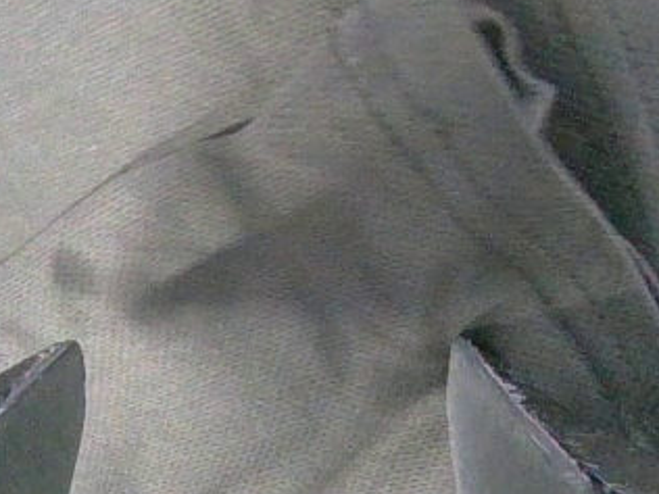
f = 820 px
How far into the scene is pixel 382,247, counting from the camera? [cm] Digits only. 14.2
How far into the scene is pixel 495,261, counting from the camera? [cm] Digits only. 13.8
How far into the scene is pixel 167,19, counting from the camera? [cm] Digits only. 13.7
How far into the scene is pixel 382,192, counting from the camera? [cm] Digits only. 13.7
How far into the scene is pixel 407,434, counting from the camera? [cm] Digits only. 16.0
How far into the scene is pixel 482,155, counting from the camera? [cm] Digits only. 13.0
